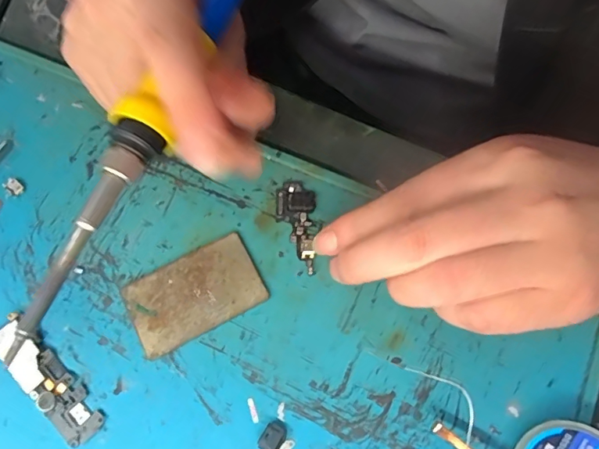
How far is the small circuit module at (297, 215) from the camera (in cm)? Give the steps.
Opposite edges: (305, 188), (308, 274)
True size ≈ 4.2 cm
Apparent size = √((308 - 305)² + (274 - 188)²) = 86 px
Focal length ≈ 470 px
Depth = focal length × true size / apparent size = 470 × 4.2 / 86 = 23.0 cm
